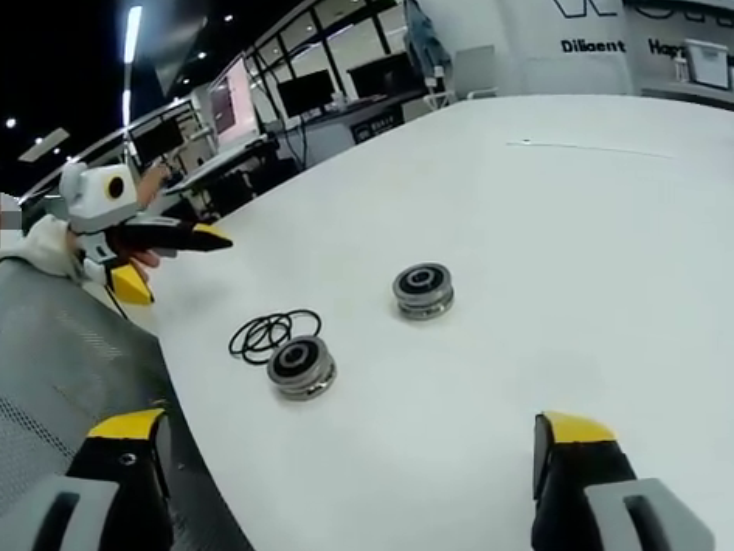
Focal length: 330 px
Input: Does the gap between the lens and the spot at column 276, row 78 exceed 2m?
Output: Yes.
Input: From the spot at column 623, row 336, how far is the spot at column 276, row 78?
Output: roughly 5.57m
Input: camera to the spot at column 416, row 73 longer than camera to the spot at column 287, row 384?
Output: Yes.
